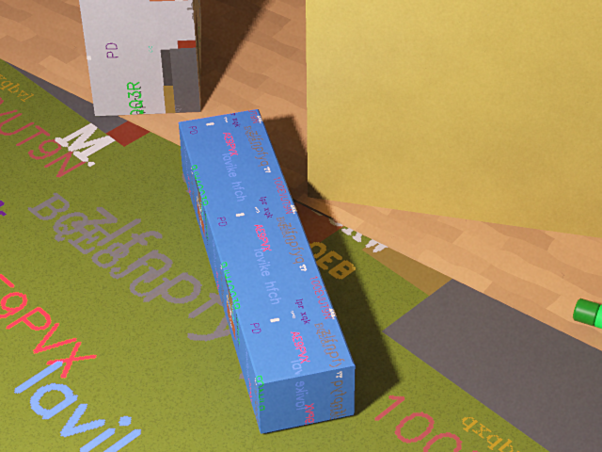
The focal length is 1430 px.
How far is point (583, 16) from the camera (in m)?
0.649
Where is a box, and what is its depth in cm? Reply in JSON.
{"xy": [265, 274], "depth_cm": 66.7}
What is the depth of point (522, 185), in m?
0.723
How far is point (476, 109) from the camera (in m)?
0.697
